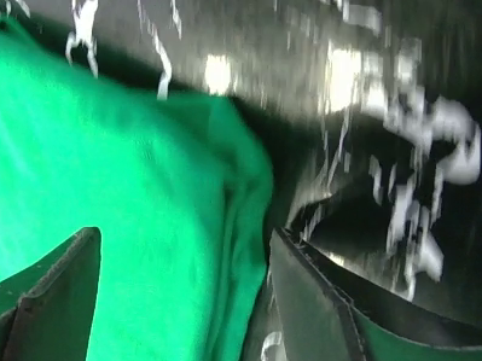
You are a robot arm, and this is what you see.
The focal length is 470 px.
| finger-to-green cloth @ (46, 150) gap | 3 inches. |
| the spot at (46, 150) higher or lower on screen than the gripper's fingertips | Higher. |
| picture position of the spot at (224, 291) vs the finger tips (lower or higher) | Lower. |
